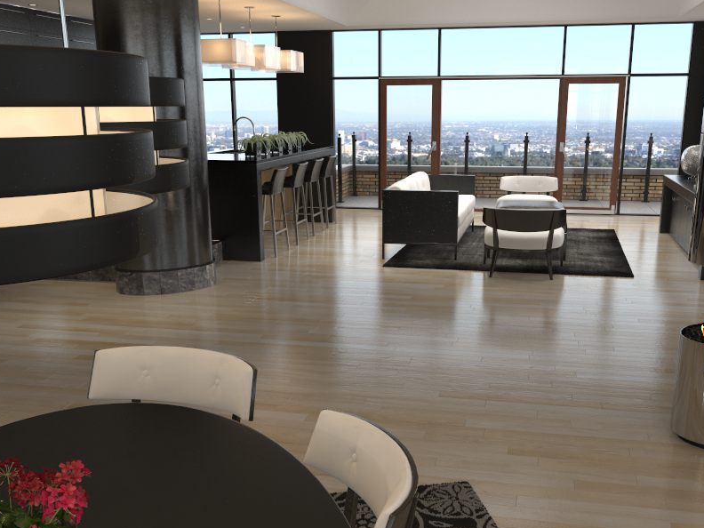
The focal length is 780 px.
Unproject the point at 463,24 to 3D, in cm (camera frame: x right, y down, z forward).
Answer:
(161, -343, 1156)

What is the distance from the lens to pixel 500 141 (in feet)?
45.7

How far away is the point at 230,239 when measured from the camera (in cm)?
851

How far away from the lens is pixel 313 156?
33.7 ft

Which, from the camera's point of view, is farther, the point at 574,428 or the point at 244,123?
the point at 244,123

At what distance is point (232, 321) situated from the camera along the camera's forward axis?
6113mm

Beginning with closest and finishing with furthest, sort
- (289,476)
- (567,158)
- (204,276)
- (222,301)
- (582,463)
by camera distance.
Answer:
(289,476) < (582,463) < (222,301) < (204,276) < (567,158)

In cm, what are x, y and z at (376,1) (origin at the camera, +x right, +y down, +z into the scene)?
(36, -376, 1161)

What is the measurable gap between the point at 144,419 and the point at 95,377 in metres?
0.60

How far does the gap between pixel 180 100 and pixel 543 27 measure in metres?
10.7

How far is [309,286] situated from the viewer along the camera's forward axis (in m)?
7.28

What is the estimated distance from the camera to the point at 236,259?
28.0ft

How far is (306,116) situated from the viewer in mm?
12697

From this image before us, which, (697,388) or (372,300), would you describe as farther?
(372,300)

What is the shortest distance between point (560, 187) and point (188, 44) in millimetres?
6888

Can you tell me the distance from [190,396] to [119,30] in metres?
4.73

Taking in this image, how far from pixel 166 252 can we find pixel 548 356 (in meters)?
3.53

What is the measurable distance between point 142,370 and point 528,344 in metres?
3.35

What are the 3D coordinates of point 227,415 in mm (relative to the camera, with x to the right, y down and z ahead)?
(-676, 820, 4212)

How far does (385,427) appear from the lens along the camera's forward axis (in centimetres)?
403

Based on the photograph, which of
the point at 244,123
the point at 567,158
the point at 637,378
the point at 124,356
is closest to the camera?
the point at 124,356

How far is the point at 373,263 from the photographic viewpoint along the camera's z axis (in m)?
8.34

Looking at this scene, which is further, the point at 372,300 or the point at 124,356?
the point at 372,300
